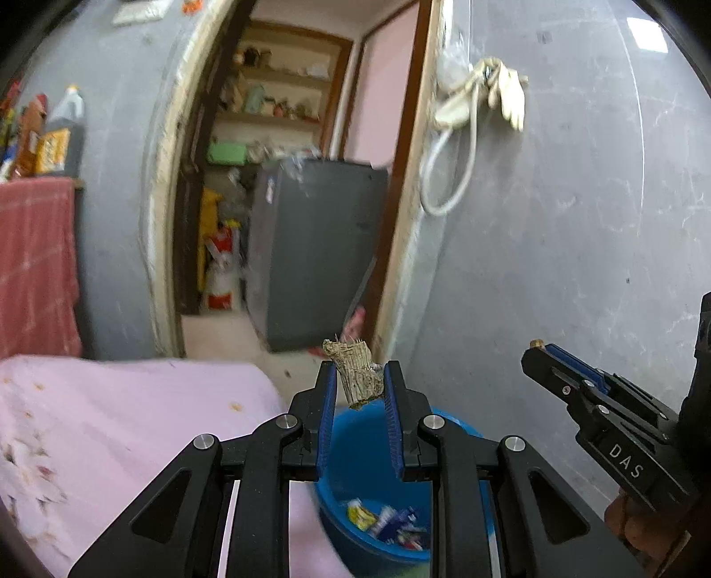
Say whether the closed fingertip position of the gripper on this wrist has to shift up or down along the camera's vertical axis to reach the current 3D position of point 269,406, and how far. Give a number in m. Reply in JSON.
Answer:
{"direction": "down", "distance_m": 0.075}

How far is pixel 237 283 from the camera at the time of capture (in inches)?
59.61

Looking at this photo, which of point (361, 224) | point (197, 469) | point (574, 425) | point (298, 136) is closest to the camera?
point (197, 469)

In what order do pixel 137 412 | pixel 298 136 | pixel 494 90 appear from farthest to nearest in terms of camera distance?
1. pixel 298 136
2. pixel 494 90
3. pixel 137 412

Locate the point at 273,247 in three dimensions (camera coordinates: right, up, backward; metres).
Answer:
(-0.323, 0.203, -1.008)

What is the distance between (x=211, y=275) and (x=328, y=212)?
2.723ft

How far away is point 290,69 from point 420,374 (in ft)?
6.879

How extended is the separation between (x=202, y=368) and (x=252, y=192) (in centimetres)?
139.9

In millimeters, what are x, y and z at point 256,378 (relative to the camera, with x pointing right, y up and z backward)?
(-116, -91, -291)

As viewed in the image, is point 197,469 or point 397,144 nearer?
point 197,469

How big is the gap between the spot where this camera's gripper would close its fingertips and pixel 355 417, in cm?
27.5

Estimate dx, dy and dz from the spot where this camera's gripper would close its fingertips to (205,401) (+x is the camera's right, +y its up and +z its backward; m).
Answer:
(-0.148, -0.065, -0.094)

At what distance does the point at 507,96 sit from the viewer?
0.470m

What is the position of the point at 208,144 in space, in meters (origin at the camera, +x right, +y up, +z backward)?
(-0.800, 0.835, -1.134)

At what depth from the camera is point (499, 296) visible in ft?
2.196

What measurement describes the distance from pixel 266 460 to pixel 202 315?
156.9cm

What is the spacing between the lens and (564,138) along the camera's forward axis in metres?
0.433

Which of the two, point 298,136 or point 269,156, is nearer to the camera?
point 269,156

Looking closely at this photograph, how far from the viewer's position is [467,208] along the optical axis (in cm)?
75.5

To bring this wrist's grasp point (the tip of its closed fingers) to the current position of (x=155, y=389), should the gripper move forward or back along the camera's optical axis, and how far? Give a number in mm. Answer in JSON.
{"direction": "forward", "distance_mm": 86}

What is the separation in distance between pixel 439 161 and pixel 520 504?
2.913 ft

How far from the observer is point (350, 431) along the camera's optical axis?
0.363 m

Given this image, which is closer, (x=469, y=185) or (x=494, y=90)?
(x=494, y=90)

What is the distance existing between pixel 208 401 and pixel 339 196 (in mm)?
988

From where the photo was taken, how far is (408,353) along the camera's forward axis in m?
1.001

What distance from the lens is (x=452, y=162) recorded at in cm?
76.7

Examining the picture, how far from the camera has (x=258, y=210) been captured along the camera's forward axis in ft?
3.904
